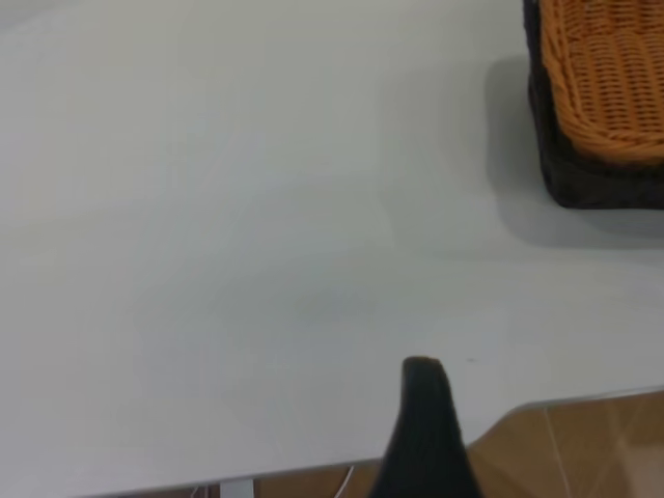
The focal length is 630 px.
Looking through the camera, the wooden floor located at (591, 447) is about 139 centimeters away.
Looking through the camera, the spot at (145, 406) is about 48 centimeters away.
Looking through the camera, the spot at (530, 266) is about 52 centimeters away.
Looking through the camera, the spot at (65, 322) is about 51 centimeters away.
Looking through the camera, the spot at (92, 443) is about 46 centimeters away.
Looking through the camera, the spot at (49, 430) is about 47 centimeters away.
